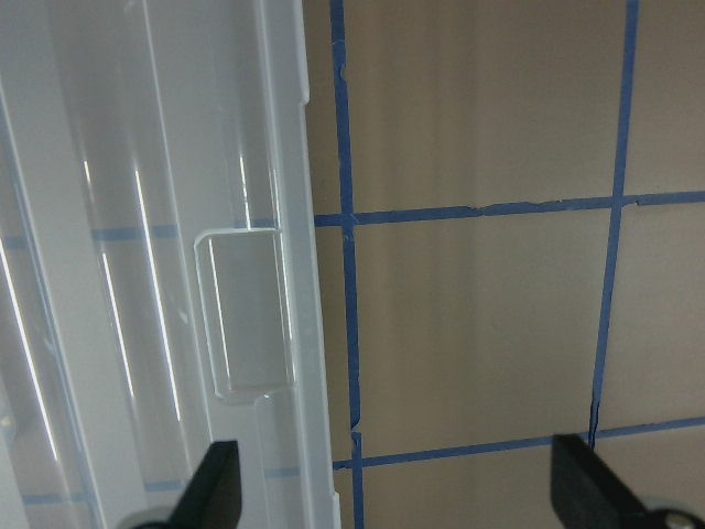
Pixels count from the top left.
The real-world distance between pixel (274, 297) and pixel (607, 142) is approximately 31.2 cm.
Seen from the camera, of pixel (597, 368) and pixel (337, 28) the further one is pixel (597, 368).
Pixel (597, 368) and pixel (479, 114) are 27.4 cm apart.
